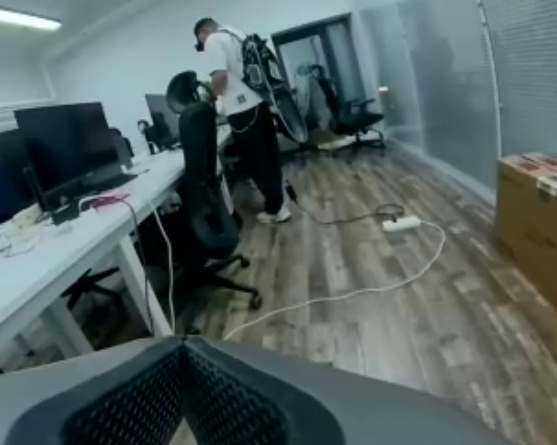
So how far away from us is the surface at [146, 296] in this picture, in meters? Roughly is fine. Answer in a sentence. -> Relative to the camera, the surface at [146, 296] sits at a depth of 0.82 m.
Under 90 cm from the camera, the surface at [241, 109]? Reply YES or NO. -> NO
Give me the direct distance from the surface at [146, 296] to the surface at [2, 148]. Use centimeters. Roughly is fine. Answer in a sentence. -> Measured point to point, the surface at [146, 296] and the surface at [2, 148] are 99 cm apart.
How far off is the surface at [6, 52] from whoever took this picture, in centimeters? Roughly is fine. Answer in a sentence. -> The distance between the lens and the surface at [6, 52] is 232 cm.
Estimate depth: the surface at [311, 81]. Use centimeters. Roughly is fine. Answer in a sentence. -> Measured from the camera, the surface at [311, 81] is 325 cm away.
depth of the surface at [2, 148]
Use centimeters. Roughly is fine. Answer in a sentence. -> In camera coordinates, the surface at [2, 148] has a depth of 83 cm.
